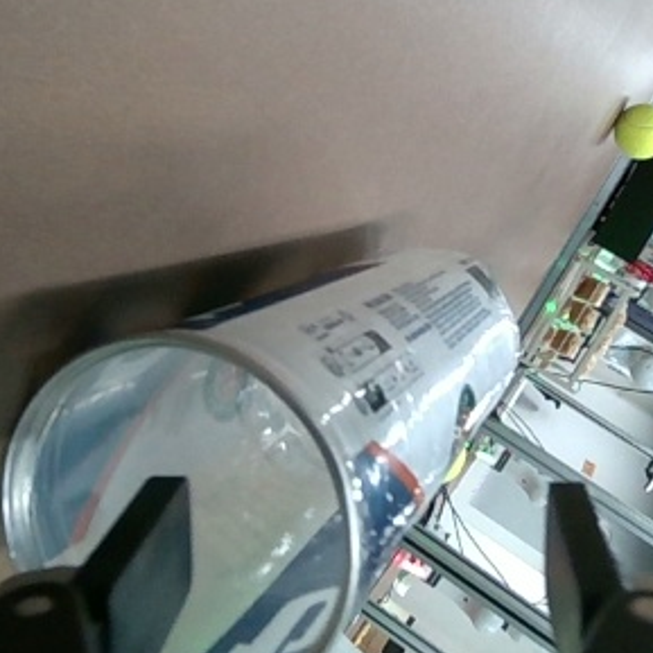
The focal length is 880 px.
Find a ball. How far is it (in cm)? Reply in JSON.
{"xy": [645, 129], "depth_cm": 109.4}
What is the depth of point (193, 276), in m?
0.205
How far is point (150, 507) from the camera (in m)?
0.143
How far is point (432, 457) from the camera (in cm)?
20.5
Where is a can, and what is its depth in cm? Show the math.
Pixel: (312, 407)
Edges: (163, 332), (388, 557)
Apparent span = √((388 − 163)² + (557 − 332)²) = 318 px
Physical span ≈ 6.3 cm
Distance = focal length × physical span ÷ apparent span = 880 × 6.3 ÷ 318 = 17.4 cm
